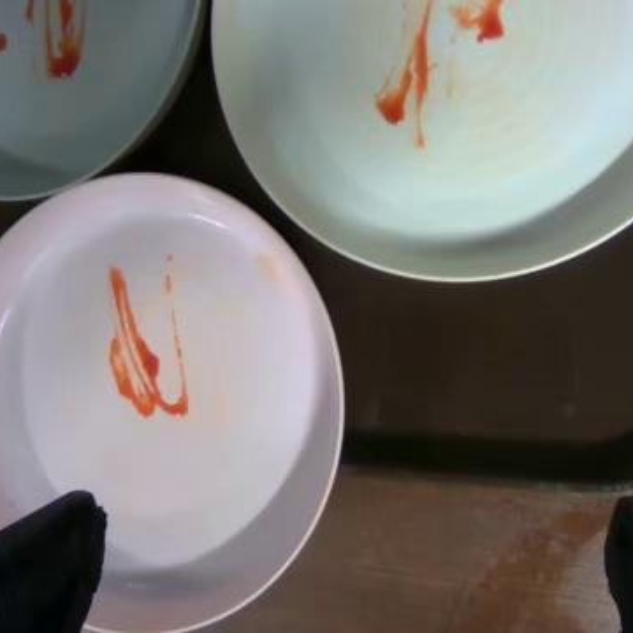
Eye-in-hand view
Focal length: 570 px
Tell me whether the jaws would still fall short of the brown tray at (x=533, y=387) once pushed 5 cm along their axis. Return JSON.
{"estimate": true}
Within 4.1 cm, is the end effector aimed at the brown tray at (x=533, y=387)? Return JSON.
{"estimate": false}
